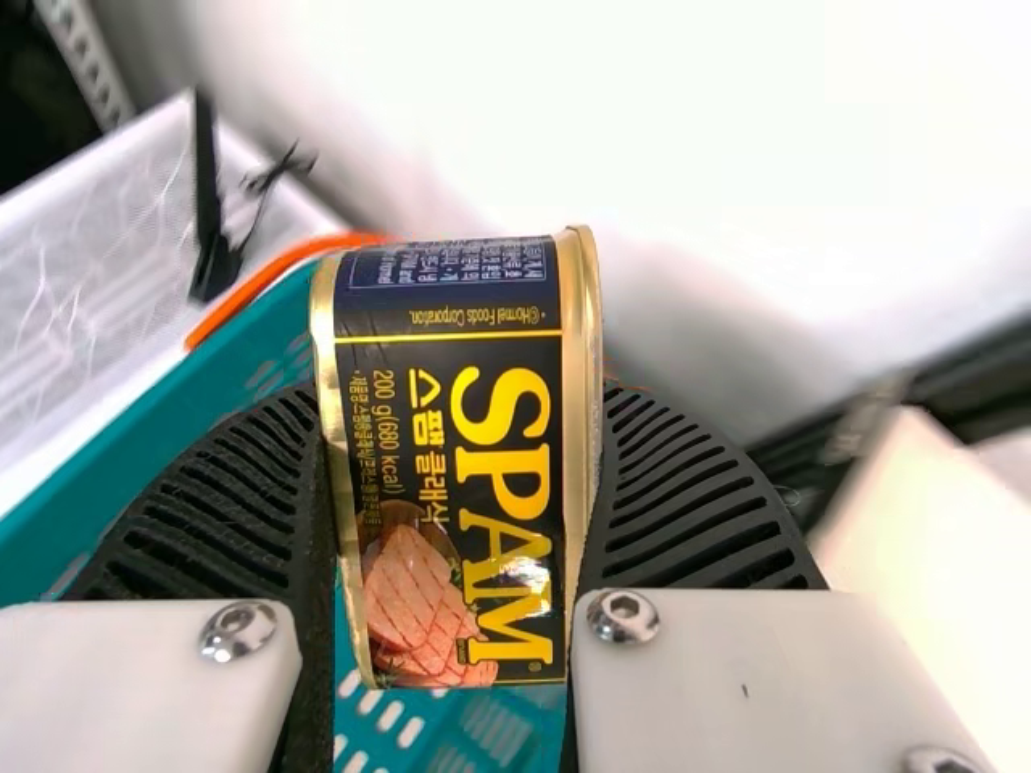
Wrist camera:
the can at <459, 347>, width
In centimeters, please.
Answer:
roughly 4.7 centimeters
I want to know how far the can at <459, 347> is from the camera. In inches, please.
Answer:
4.1 inches.
